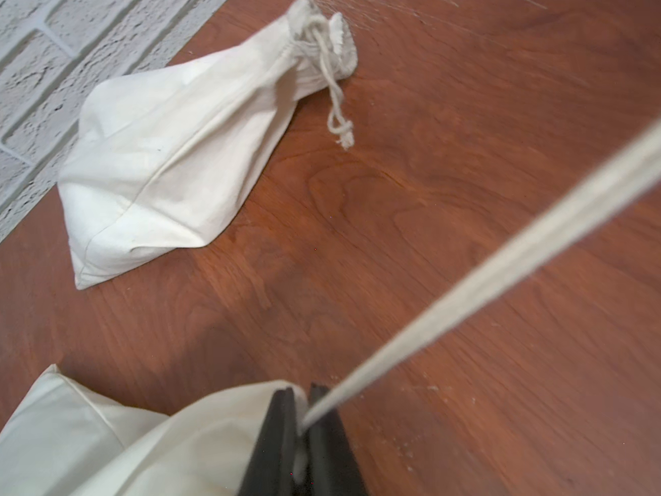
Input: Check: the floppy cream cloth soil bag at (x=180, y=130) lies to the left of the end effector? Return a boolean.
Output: True
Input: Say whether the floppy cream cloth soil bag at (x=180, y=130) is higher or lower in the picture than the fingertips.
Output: Higher
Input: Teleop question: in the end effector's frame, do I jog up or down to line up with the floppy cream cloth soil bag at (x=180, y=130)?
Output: Up
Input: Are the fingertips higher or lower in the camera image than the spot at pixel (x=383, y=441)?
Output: Higher
